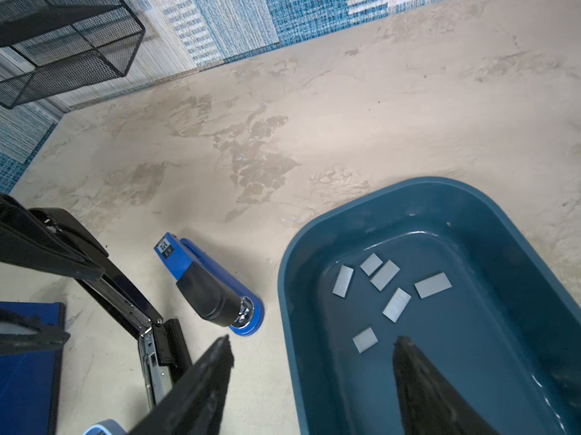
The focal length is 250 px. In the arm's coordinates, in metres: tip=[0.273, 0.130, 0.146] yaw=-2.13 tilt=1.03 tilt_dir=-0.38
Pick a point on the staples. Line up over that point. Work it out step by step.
Staples: pixel (397, 305)
Going straight down, the gripper lands at: (356, 362)
Offset right in the image ~ 0.038 m
Offset up in the image ~ 0.039 m
Image right, in the arm's axes = (cos(yaw), sin(yaw)) = (cos(-2.13), sin(-2.13)) = (-0.531, -0.848)
Image up, in the arm's axes = (-sin(yaw), cos(yaw)) = (0.848, -0.531)
Move = offset right * image right + offset up * image up = 0.038 * (-0.531, -0.848) + 0.039 * (0.848, -0.531) = (0.013, -0.053) m
Goal = tip + move = (0.273, 0.130) + (0.013, -0.053) = (0.286, 0.077) m
Length of the move = sqrt(0.013**2 + (-0.053)**2) = 0.055 m
Lined up before the move (within 0.02 m)? 0.055 >= 0.02, so no
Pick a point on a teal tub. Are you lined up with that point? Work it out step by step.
Teal tub: pixel (556, 287)
Going straight down, the gripper lands at: (356, 362)
Offset right in the image ~ 0.123 m
Offset up in the image ~ 0.031 m
Image right, in the arm's axes = (cos(yaw), sin(yaw)) = (cos(-2.13), sin(-2.13)) = (-0.531, -0.848)
Image up, in the arm's axes = (-sin(yaw), cos(yaw)) = (0.848, -0.531)
Move = offset right * image right + offset up * image up = 0.123 * (-0.531, -0.848) + 0.031 * (0.848, -0.531) = (-0.039, -0.121) m
Goal = tip + move = (0.273, 0.130) + (-0.039, -0.121) = (0.234, 0.009) m
Length of the move = sqrt((-0.039)**2 + (-0.121)**2) = 0.127 m
Lined up (within 0.02 m)? 0.127 >= 0.02, so no
